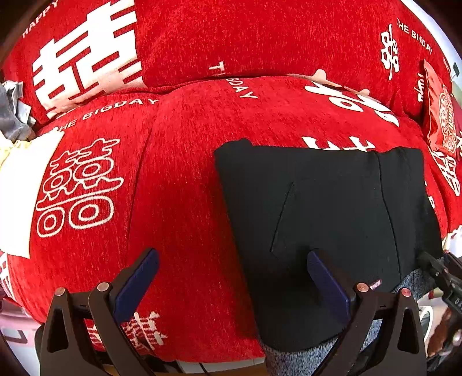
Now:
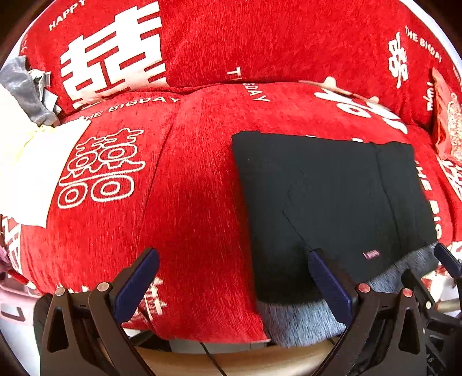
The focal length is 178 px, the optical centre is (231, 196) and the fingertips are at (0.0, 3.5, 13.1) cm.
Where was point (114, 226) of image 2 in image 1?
[98, 255]
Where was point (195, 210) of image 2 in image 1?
[182, 231]
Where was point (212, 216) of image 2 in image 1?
[201, 238]
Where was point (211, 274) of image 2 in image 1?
[203, 298]
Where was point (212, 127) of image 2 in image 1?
[195, 132]
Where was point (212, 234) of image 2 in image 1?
[202, 258]
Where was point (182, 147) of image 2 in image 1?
[163, 157]
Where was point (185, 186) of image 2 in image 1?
[170, 204]
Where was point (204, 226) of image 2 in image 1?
[195, 250]
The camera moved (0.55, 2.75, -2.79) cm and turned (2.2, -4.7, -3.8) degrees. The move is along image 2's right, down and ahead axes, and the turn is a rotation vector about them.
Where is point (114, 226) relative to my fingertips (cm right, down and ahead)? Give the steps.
In image 1: (98, 255)
Lens distortion: too large to triangulate
Depth ≈ 20.1 cm
Right of the camera ≈ -15.8 cm
Down from the camera ≈ 4.1 cm
Offset = (right, down, depth) - fingertips = (-15.8, 4.1, 20.1) - (0.0, 3.5, 13.1) = (-15.8, 0.6, 7.0) cm
Between the fingers? no
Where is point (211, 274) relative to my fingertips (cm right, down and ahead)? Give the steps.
In image 1: (203, 298)
Lens distortion: too large to triangulate
Depth ≈ 17.7 cm
Right of the camera ≈ -2.1 cm
Down from the camera ≈ 8.4 cm
Offset = (right, down, depth) - fingertips = (-2.1, 8.4, 17.7) - (0.0, 3.5, 13.1) = (-2.1, 4.9, 4.6) cm
Between the fingers? no
